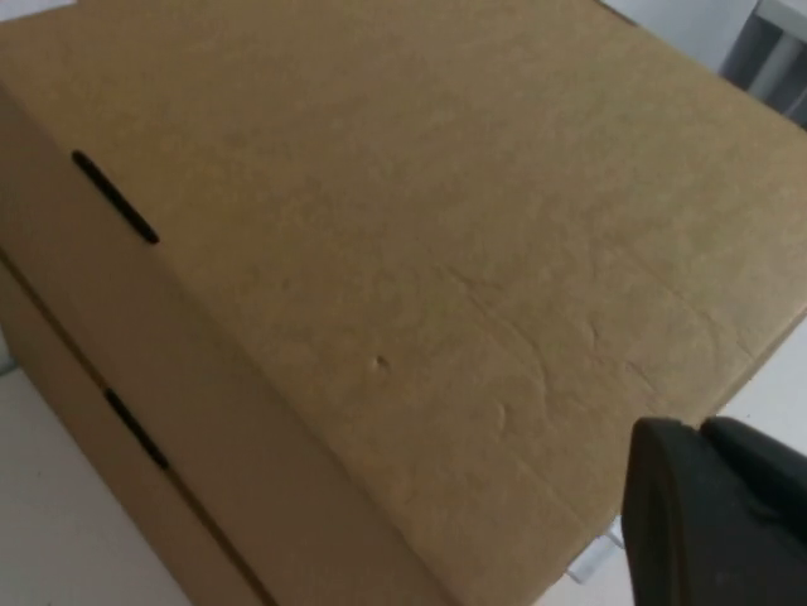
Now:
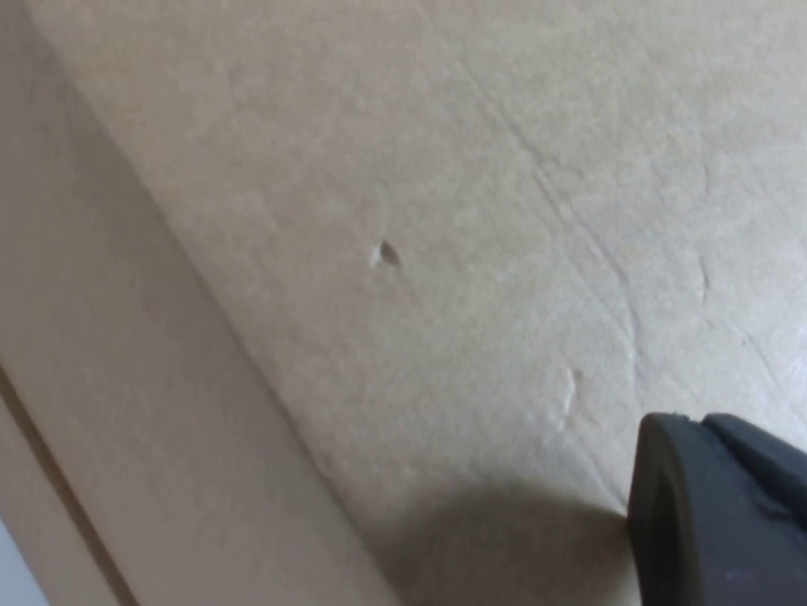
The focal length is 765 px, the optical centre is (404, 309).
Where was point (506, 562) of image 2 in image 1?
[461, 511]
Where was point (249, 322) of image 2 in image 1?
[310, 413]
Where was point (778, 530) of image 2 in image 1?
on the gripper
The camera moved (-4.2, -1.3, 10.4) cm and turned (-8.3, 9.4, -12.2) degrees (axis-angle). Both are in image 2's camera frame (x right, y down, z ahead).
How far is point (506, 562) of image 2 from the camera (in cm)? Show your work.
In image 1: (461, 511)
Lens distortion: small
Without the rotation = (461, 511) rotated by (8.3, -9.4, 12.2) degrees = (305, 391)
Parallax in x = 305 - 506 = -201 px
Pixels from centre = 305 - 404 = -99 px
Depth = (focal length × move right - pixels from centre × move ahead) / parallax = (765 × (-4.2) - (-99) × 10.4) / (-201) = (-3213 - (-1029.6)) / (-201) = -2183.4 / (-201) = 10.9 cm
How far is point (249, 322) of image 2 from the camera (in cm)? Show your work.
In image 1: (310, 413)
Lens distortion: small
Without the rotation = (310, 413) rotated by (8.3, -9.4, 12.2) degrees = (172, 267)
Parallax in x = 172 - 249 = -77 px
Pixels from centre = 172 - 404 = -232 px
Depth = (focal length × move right - pixels from centre × move ahead) / parallax = (765 × (-4.2) - (-232) × 10.4) / (-77) = (-3213 - (-2412.8)) / (-77) = -800.2 / (-77) = 10.4 cm
